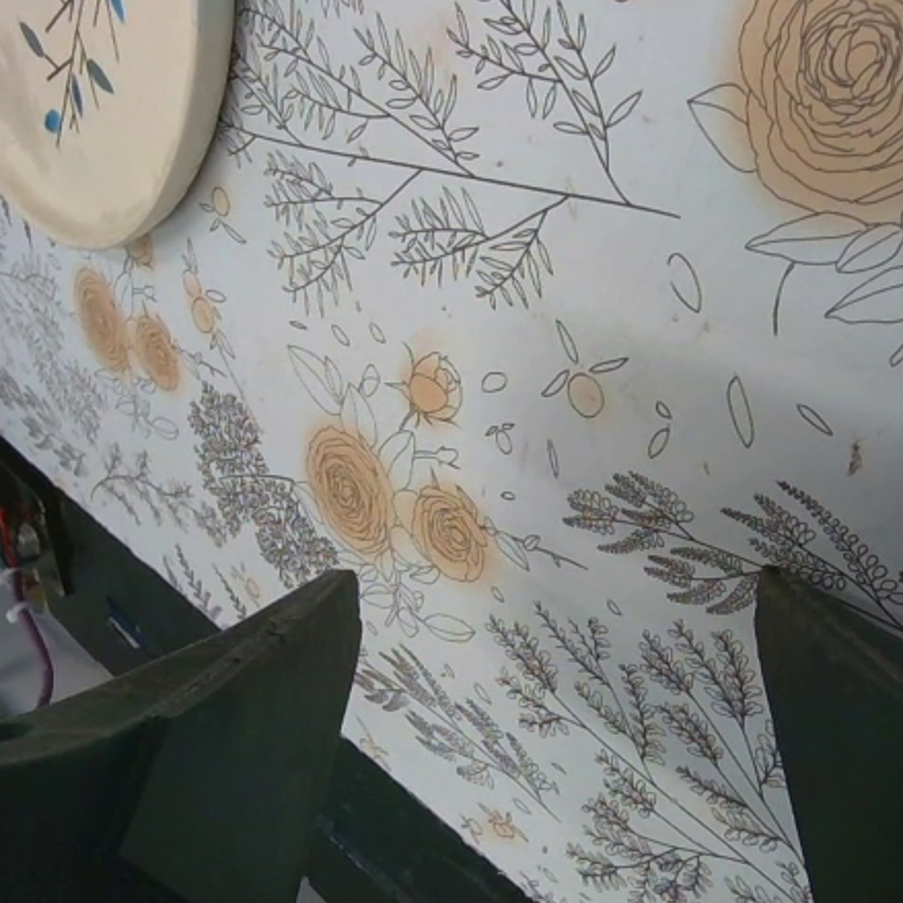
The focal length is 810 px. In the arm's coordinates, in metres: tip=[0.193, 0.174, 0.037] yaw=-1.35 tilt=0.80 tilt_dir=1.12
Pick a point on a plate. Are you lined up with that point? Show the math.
Plate: pixel (81, 89)
Going straight down, the gripper lands at: (640, 536)
Gap right in the picture ≈ -0.192 m
Gap up in the picture ≈ 0.091 m
Picture right, in the arm's axes = (cos(yaw), sin(yaw)) = (cos(-1.35), sin(-1.35)) = (0.219, -0.976)
Picture up, in the arm's axes = (-sin(yaw), cos(yaw)) = (0.976, 0.219)
Move = gap right × picture right + gap up × picture up = -0.192 × (0.219, -0.976) + 0.091 × (0.976, 0.219) = (0.047, 0.207) m
Goal = tip + move = (0.193, 0.174) + (0.047, 0.207) = (0.240, 0.381) m
Length of the move = √(0.047² + 0.207²) = 0.212 m
Lined up (within 0.02 m)? 0.212 ≥ 0.02, so no
